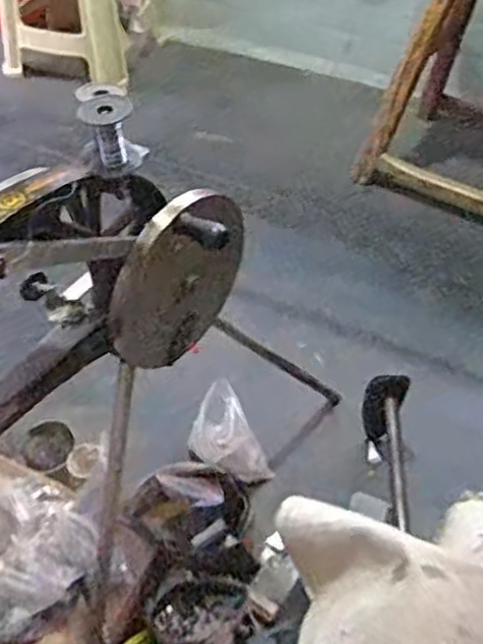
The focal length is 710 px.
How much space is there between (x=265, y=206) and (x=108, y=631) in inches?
30.82

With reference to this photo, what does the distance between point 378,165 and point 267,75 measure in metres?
0.499

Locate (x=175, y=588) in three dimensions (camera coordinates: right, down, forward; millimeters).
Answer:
(-68, 272, 838)

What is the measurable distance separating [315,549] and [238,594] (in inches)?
11.50

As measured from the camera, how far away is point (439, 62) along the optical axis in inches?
55.56

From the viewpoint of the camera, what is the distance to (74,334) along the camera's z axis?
2.014ft

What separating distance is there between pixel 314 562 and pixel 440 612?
0.435ft

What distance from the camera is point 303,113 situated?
68.40 inches

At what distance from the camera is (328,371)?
109.3 cm

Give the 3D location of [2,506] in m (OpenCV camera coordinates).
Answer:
(-0.252, 0.185, 0.824)

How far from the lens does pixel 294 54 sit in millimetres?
1716

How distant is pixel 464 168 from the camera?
1.553 metres

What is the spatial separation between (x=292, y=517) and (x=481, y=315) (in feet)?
2.231

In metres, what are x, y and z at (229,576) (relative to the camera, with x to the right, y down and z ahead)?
(-0.011, 0.268, 0.863)

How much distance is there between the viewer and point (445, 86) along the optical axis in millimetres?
1464

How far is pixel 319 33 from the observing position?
5.415 feet

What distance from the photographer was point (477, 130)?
1.504 metres
